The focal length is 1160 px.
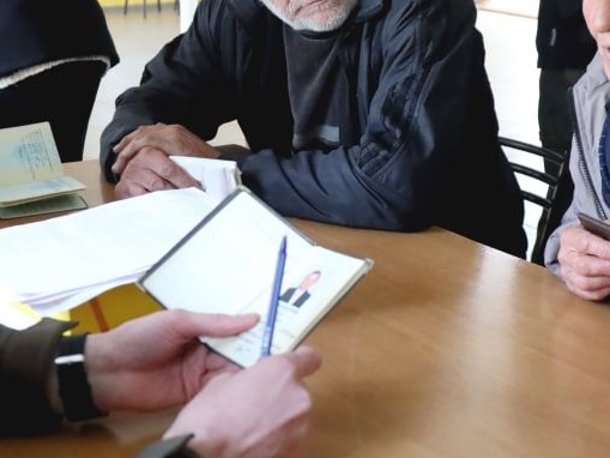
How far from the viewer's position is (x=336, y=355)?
1.36m

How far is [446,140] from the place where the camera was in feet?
6.53

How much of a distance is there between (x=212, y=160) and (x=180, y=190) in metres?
0.23

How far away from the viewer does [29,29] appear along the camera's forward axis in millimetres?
2864

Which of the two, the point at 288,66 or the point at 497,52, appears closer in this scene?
the point at 288,66

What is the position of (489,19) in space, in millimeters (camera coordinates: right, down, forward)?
(1493, -1702, 9614)

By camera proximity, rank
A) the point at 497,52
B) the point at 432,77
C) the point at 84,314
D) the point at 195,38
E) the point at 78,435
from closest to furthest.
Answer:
the point at 78,435 < the point at 84,314 < the point at 432,77 < the point at 195,38 < the point at 497,52

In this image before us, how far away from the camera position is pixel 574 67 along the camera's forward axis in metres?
3.08

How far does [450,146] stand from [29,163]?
74 centimetres

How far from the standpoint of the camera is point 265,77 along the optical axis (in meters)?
2.45

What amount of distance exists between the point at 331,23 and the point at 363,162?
0.37 meters

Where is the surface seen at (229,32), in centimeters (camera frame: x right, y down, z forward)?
(-16, -41, 245)

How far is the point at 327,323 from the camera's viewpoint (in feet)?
4.81

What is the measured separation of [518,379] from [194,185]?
87cm

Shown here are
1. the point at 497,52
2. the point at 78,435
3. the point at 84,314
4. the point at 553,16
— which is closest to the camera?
the point at 78,435

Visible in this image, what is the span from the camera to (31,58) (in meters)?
2.87

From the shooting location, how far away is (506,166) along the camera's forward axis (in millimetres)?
2201

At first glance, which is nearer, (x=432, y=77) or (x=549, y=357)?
(x=549, y=357)

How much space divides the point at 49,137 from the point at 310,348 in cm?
94

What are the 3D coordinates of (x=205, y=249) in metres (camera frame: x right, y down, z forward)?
(-0.12, 0.02, 1.37)

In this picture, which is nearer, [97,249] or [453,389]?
[453,389]

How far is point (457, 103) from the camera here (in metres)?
2.04

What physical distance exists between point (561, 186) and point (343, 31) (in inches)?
19.8
